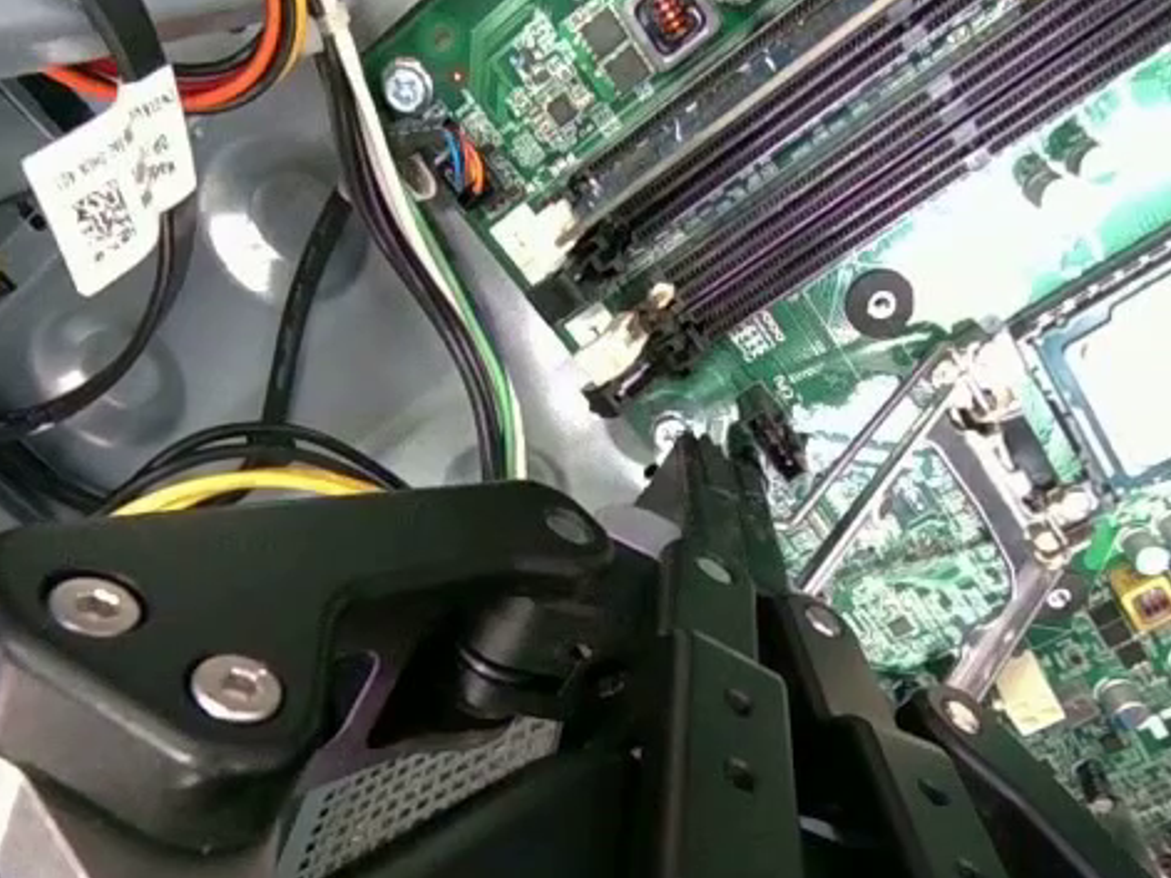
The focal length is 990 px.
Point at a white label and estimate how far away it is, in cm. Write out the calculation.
Pixel: (105, 177)
Endpoints: (83, 125), (156, 222)
Size in pixels = √((156 − 83)² + (222 − 125)²) = 121 px
Real size ≈ 1.1 cm
Distance from the camera = focal length × real size ÷ size in pixels = 990 × 1.1 ÷ 121 = 9.0 cm
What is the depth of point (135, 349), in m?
0.119
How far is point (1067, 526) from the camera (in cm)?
19.1
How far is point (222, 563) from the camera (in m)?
0.082
